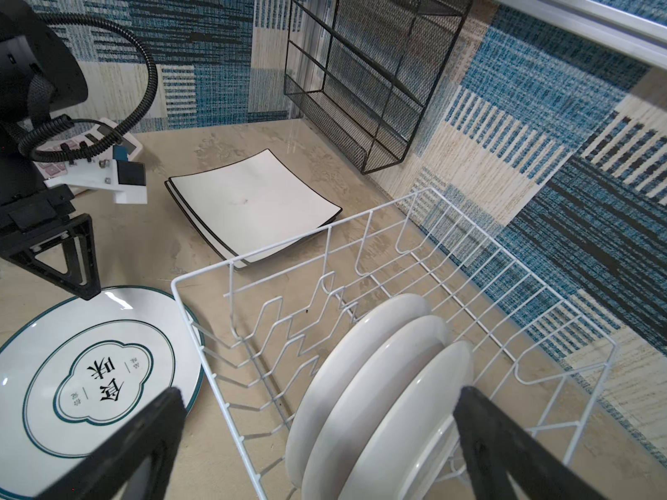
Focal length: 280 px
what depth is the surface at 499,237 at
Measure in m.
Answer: About 0.545 metres.
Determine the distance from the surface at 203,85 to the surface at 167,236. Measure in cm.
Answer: About 42.5 centimetres.
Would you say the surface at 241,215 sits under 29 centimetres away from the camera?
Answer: No.
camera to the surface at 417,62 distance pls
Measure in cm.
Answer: About 56.6 centimetres.
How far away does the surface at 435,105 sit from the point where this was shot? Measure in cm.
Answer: About 56.7 centimetres.
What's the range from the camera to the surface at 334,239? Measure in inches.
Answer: About 21.1 inches.
